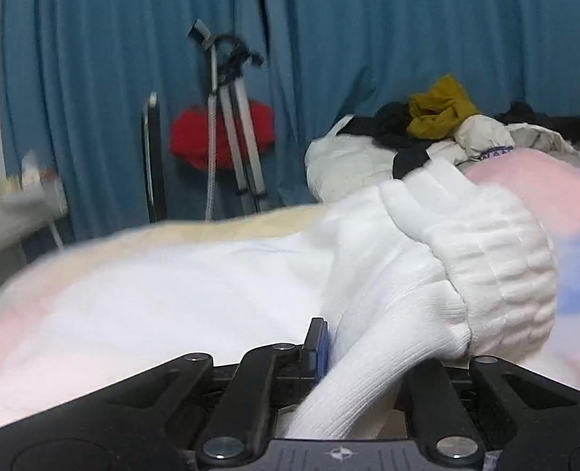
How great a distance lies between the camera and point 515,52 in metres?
1.29

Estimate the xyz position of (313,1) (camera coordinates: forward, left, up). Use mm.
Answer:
(1322, -67, 879)

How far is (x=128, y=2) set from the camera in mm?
1410

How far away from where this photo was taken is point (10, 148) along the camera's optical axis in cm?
159.0

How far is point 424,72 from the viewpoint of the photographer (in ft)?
4.50

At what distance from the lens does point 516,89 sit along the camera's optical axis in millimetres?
1337

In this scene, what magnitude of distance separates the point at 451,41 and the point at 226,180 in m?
1.03

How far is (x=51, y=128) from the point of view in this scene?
1587 mm

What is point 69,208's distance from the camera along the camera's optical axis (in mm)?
1681

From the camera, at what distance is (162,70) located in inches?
58.44

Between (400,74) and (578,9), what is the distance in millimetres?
871

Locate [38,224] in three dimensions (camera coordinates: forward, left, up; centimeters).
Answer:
(142.2, 104.9, 4.5)

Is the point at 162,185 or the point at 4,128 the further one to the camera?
the point at 4,128

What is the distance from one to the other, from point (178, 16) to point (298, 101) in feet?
2.08

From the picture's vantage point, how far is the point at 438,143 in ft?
3.69

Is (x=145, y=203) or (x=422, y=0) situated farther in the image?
(x=145, y=203)

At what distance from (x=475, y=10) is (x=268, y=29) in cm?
81.3

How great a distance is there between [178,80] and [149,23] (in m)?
0.29

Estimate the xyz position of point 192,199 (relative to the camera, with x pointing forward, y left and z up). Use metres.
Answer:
(1.621, 0.405, 0.145)

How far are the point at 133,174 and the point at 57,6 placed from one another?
0.95m
